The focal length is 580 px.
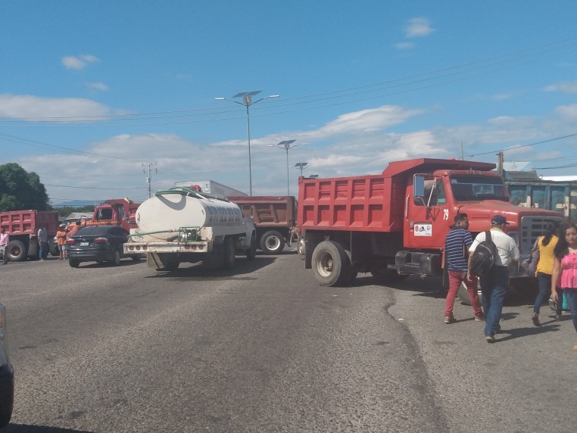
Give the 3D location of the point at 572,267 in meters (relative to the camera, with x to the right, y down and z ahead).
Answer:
(3.46, 0.62, 7.09)

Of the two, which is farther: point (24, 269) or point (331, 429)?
point (24, 269)

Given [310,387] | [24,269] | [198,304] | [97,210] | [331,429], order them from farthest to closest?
[97,210], [24,269], [198,304], [310,387], [331,429]

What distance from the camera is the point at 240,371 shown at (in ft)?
20.9

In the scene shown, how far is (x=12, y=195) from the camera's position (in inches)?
2131

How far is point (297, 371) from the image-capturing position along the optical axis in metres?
6.34

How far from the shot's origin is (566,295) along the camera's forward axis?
23.6 feet

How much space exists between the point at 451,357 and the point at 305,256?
8.33 metres

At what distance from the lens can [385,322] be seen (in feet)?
30.3

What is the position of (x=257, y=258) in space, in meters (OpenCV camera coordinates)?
(-1.28, 1.72, 23.91)

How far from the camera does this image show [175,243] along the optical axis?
16353 mm

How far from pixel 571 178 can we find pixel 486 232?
687 inches

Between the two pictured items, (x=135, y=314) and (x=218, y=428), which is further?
(x=135, y=314)

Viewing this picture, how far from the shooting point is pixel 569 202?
15.9 metres

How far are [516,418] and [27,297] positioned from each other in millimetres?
10765

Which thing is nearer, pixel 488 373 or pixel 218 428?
pixel 218 428

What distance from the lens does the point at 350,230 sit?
532 inches

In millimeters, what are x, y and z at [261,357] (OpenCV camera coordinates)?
(-319, 1676, 6948)

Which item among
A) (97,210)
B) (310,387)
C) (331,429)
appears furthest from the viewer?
(97,210)

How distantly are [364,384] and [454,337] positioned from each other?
2.62 metres

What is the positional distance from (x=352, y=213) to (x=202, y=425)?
30.3 ft

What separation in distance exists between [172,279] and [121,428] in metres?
11.4

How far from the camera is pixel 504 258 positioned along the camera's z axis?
26.1 feet
